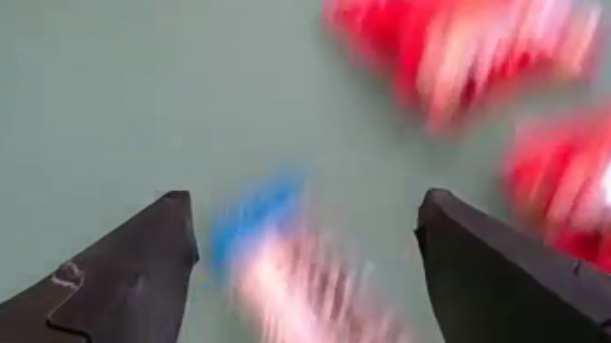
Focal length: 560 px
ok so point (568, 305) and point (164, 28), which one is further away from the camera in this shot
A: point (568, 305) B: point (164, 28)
B
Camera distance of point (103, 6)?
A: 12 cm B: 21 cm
B
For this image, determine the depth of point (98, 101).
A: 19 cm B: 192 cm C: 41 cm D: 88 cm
A
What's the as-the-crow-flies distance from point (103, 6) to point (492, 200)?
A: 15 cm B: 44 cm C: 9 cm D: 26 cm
A
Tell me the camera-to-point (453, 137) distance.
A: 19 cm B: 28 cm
A
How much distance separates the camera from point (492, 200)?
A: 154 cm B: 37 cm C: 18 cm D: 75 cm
C
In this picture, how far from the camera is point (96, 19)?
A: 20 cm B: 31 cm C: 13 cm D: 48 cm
A
